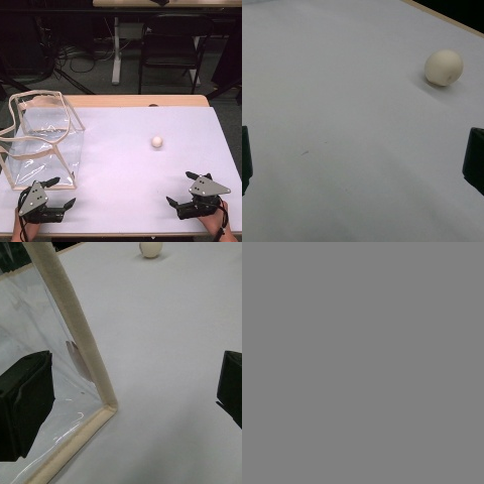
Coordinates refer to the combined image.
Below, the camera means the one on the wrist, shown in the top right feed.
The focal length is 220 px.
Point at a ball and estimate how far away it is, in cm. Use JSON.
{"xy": [443, 66], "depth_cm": 23.3}
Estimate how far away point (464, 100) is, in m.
0.242
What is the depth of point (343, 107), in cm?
20.6
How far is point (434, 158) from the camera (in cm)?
18.1
